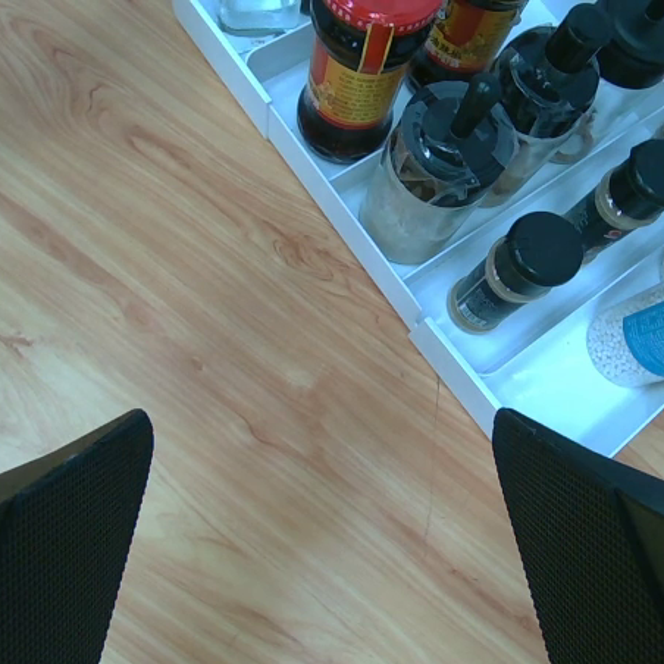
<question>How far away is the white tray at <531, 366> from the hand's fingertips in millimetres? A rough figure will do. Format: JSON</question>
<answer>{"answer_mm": 278}</answer>
